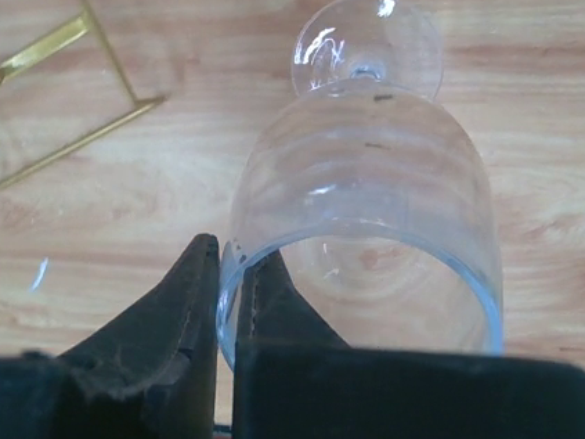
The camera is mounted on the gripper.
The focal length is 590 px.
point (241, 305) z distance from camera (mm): 100
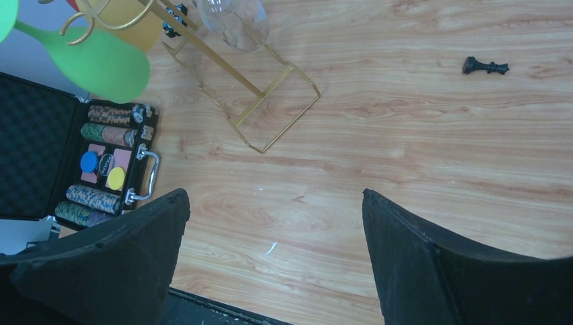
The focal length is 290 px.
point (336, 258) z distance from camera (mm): 464
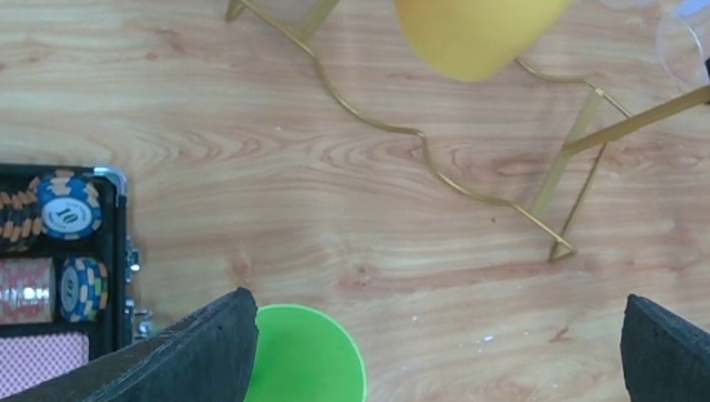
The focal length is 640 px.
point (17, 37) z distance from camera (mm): 469
